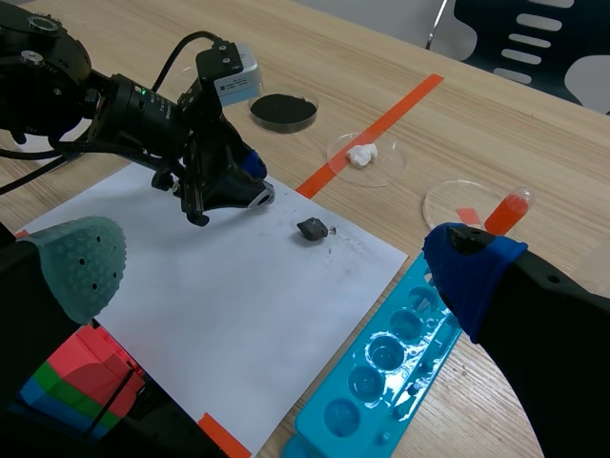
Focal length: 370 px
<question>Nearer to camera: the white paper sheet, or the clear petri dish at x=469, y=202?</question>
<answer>white paper sheet</answer>
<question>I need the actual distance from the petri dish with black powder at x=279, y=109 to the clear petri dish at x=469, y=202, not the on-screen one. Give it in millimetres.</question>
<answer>258</answer>
